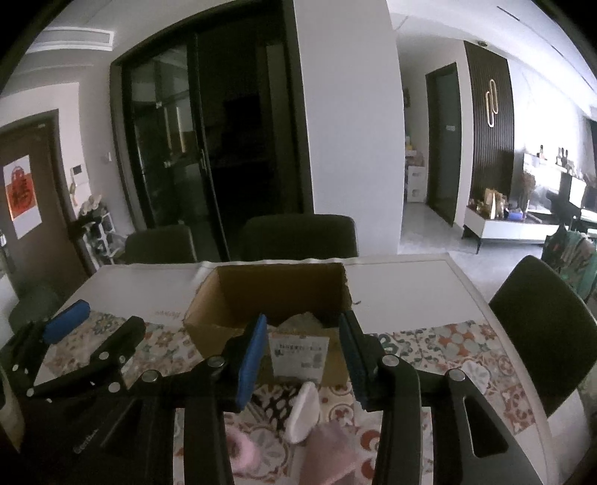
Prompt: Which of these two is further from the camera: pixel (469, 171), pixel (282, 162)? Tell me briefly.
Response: Seen from the camera, of pixel (469, 171) and pixel (282, 162) the further one is pixel (469, 171).

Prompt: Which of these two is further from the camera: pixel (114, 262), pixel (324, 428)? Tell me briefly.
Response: Seen from the camera, of pixel (114, 262) and pixel (324, 428) the further one is pixel (114, 262).

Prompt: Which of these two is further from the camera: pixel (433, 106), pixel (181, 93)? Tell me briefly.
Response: Seen from the camera, of pixel (433, 106) and pixel (181, 93) the further one is pixel (433, 106).

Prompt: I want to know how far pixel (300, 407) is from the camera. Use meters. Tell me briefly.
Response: The depth of pixel (300, 407) is 0.26 meters.

